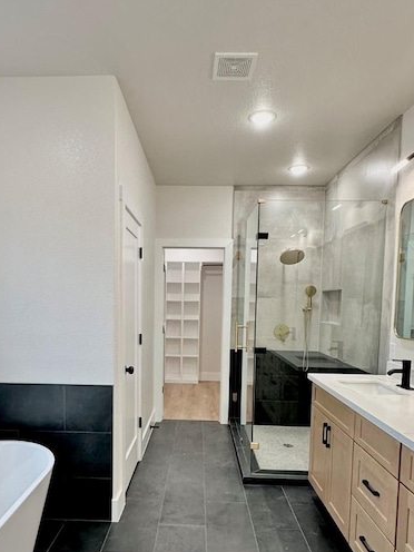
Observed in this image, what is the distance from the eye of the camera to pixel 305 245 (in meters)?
4.12

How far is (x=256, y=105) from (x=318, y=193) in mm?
1981

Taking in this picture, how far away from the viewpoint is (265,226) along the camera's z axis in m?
3.86

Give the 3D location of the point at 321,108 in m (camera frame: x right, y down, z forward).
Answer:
(0.73, -1.06, 2.63)

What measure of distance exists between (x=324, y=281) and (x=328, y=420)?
2.17 metres

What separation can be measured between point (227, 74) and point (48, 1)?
3.08ft

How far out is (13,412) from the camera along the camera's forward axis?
81.2 inches

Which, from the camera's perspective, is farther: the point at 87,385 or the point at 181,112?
the point at 181,112

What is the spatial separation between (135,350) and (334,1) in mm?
2329

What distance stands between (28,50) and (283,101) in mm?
1500

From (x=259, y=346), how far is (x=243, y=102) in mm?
2273

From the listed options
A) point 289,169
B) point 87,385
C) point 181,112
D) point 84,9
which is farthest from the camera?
point 289,169

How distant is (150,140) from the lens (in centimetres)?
309

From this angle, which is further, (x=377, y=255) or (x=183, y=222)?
(x=183, y=222)

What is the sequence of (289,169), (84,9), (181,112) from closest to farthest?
(84,9), (181,112), (289,169)

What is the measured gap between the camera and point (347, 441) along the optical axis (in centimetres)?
182

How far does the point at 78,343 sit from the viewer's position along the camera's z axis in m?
2.12

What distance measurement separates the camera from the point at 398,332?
2.47 metres

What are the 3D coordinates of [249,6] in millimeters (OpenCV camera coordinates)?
(170, -1126, 1769)

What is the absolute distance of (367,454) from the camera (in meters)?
1.61

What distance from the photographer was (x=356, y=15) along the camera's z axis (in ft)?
6.02

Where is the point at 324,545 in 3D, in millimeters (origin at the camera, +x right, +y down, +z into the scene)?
(671, 1554, 1905)
